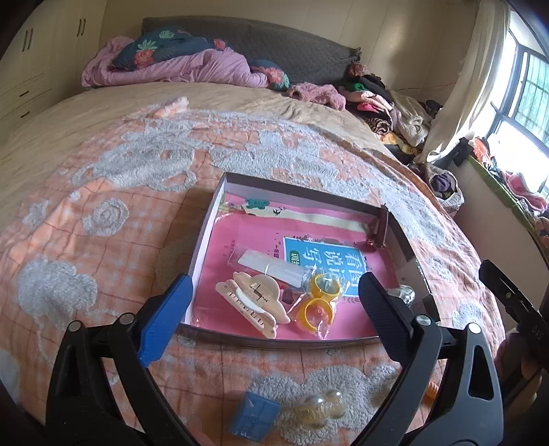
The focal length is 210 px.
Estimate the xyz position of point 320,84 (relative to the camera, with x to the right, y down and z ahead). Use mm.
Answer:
(431, -1233, 1635)

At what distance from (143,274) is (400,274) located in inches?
13.65

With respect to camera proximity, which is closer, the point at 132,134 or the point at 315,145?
the point at 132,134

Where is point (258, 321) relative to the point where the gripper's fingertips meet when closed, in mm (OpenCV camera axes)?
(-13, 59, 46)

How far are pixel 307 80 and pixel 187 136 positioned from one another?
5.460 feet

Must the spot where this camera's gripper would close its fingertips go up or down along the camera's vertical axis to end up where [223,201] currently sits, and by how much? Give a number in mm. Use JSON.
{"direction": "up", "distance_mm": 60}

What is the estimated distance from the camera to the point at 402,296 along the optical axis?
21.6 centimetres

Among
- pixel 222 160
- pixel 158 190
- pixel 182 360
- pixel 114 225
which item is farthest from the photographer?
pixel 222 160

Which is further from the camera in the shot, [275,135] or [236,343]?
[275,135]

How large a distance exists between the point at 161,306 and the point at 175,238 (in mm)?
179

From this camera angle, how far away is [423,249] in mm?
353

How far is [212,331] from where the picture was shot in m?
0.139

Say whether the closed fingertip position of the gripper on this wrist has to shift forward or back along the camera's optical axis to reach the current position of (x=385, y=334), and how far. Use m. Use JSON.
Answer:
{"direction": "back", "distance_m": 0.057}

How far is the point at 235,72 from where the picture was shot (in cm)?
110.8

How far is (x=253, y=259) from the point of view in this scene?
22.5 centimetres

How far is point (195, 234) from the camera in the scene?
251 millimetres

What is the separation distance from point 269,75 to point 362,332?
1497mm

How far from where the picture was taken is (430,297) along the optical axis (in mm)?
218

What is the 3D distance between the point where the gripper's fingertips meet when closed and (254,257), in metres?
0.100

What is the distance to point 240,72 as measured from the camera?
112.3 centimetres

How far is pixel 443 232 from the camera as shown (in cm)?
42.7

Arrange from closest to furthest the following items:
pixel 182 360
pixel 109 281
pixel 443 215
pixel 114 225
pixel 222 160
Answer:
pixel 182 360
pixel 109 281
pixel 114 225
pixel 222 160
pixel 443 215

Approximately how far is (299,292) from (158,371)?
163 mm

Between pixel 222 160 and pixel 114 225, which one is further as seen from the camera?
pixel 222 160

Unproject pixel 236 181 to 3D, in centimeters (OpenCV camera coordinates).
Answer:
(-5.6, -5.6, 31.4)

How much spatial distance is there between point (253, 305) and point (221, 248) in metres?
0.097

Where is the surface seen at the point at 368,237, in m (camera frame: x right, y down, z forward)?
(0.163, 0.032, 0.337)
